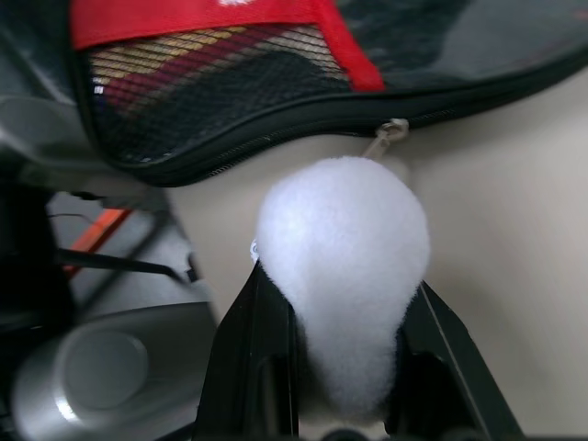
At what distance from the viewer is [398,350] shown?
6.2 centimetres

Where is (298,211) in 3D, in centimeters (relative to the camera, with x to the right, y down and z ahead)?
(0.2, -0.2, 6.7)

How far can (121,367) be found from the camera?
0.263m

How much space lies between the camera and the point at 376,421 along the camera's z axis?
66 mm

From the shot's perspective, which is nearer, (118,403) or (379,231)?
(379,231)

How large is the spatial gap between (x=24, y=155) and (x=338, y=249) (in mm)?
322

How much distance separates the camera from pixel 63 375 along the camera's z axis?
9.88 inches

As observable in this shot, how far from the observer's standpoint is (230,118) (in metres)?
0.147

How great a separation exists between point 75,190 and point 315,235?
371mm

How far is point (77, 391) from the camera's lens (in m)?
0.250

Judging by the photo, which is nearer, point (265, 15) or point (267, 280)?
point (267, 280)

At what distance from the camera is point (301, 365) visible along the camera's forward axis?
0.067 m

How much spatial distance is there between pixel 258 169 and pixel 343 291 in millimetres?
103

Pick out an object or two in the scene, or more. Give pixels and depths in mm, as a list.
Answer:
- white ball charm (342, 265): 63 mm

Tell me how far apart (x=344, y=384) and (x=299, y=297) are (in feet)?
0.056

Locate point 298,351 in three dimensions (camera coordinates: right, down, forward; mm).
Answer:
(2, 24, 66)

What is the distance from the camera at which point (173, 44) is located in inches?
6.29

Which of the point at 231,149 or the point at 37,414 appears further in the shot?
the point at 37,414
